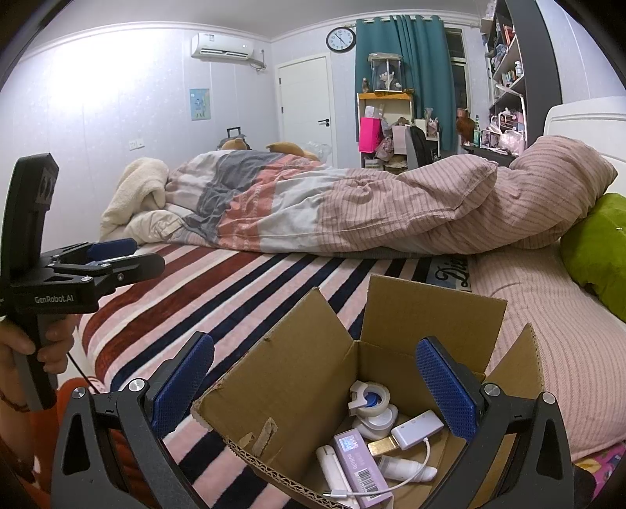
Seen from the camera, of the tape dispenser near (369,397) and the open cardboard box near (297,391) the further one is the tape dispenser.
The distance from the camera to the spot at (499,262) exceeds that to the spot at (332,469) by 0.220 m.
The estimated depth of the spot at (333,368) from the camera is 0.203 m.
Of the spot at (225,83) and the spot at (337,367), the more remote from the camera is the spot at (225,83).
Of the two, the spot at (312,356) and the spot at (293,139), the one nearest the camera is the spot at (312,356).
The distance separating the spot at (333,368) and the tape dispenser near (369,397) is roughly 0.070 m.
